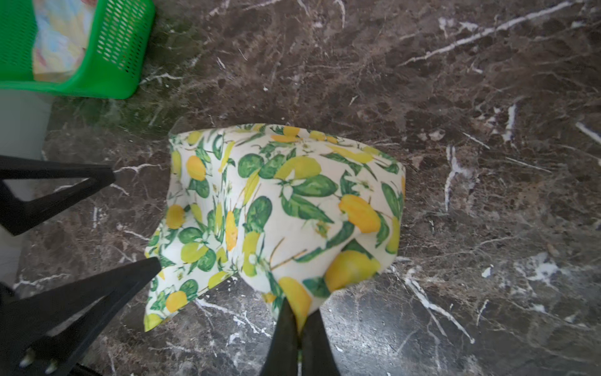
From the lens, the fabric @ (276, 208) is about 3.8 inches away.
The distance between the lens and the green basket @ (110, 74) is 14.0 inches.
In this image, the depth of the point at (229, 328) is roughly 11.7 inches.
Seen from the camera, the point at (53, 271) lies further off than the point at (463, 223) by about 7.6 inches.
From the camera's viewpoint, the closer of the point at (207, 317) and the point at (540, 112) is the point at (540, 112).
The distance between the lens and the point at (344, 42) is 11.7 inches.
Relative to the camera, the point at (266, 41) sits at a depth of 13.3 inches.
